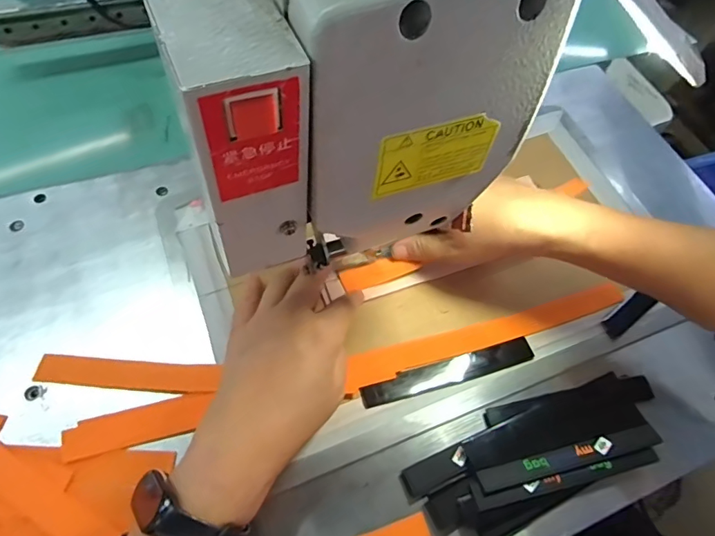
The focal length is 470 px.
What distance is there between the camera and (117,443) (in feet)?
1.028

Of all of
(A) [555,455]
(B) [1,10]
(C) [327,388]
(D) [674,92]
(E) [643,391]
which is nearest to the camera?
(C) [327,388]

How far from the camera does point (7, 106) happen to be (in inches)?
17.43

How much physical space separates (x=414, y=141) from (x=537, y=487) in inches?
9.94

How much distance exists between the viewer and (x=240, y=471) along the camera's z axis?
0.248m

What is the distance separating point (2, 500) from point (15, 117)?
13.27 inches

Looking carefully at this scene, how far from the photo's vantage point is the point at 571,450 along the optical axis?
33.1cm

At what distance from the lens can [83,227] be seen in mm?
391

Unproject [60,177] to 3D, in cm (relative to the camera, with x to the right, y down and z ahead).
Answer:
(-26.1, -7.9, 41.0)

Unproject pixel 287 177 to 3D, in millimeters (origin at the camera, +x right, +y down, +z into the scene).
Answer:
(-30, -38, 199)

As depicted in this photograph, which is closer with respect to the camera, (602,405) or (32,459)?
(32,459)

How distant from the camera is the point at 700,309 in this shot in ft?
1.009

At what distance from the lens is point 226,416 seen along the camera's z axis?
0.869ft

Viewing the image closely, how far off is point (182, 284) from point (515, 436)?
277 millimetres

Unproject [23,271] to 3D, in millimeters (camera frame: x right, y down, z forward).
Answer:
(-260, 3, 364)

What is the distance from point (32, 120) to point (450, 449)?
1.533 feet

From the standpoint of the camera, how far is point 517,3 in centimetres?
16.9

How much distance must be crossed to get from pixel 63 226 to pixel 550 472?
0.422 meters

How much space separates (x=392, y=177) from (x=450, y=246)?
0.481 ft

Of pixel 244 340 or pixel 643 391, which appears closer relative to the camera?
pixel 244 340

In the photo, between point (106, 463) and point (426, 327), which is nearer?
point (106, 463)

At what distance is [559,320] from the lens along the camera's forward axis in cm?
38.3

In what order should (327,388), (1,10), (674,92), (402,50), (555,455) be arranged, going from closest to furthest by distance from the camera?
1. (402,50)
2. (327,388)
3. (555,455)
4. (1,10)
5. (674,92)
